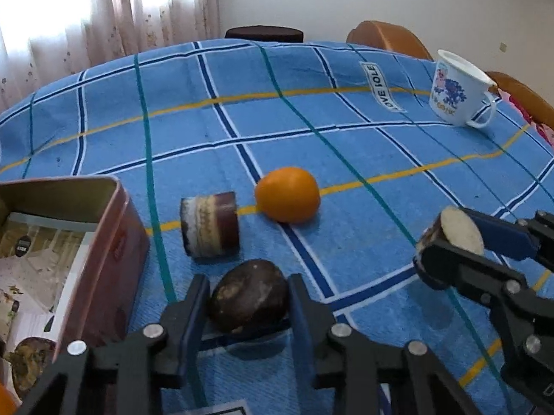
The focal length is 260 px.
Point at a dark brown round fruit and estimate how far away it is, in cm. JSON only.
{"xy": [249, 300], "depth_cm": 9.9}
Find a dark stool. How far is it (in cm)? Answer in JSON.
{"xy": [246, 32], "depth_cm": 157.1}
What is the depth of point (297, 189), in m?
0.147
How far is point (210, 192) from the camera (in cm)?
18.1
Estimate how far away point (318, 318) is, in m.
0.086
